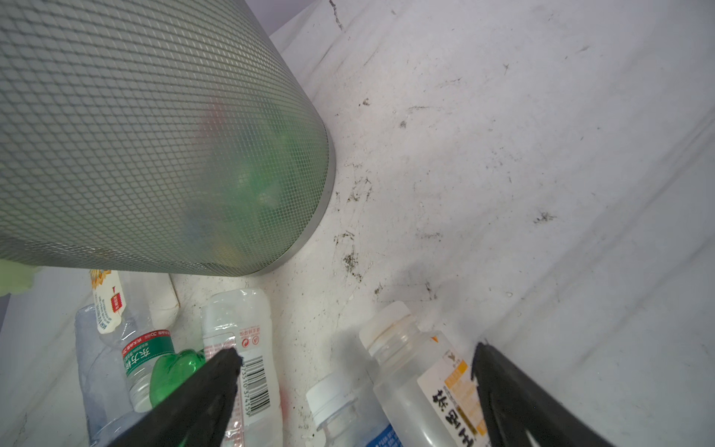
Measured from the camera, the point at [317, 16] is 14.5 in away.
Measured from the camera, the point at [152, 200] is 5.4 in away.
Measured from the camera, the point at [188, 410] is 2.8 in away.
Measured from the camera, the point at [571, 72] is 8.1 in away.
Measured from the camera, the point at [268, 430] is 7.6 in away.
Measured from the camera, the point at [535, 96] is 8.4 in away.
